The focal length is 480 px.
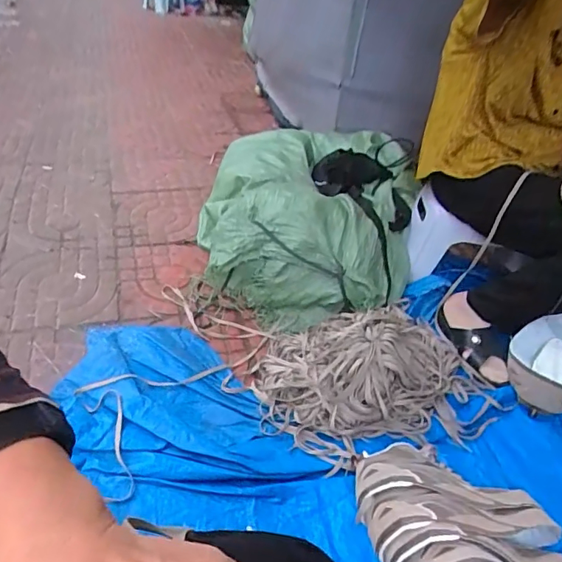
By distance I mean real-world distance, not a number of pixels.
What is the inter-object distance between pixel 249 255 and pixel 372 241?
0.267 meters

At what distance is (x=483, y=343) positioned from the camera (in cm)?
100.8

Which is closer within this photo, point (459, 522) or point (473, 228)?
point (459, 522)

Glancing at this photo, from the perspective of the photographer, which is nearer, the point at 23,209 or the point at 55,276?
the point at 55,276

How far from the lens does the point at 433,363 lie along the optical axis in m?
0.908

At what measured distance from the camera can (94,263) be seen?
1139mm

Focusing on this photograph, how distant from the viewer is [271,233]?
101.5 centimetres

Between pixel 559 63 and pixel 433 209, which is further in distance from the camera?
pixel 433 209

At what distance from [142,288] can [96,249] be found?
0.567 feet

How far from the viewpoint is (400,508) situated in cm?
64.4

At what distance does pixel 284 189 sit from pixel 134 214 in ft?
1.587

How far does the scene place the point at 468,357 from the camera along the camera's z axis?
3.329 feet

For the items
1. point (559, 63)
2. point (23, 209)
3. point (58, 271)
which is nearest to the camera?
point (559, 63)

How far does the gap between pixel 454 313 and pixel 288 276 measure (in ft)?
1.246

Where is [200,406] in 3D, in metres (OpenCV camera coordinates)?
(-0.150, 0.232, 0.892)

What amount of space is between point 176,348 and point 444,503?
563mm

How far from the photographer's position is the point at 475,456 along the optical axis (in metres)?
0.864

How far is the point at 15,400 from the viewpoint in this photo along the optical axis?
0.713ft

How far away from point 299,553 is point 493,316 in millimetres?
840

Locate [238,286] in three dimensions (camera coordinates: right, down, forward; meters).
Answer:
(-0.095, 0.012, 1.079)

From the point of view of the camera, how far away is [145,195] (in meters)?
1.416

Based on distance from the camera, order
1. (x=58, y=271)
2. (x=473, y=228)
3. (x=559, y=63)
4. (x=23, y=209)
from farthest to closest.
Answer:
(x=23, y=209) → (x=58, y=271) → (x=473, y=228) → (x=559, y=63)

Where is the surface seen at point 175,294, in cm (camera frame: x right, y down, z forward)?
(-24.1, 3.1, 110.5)
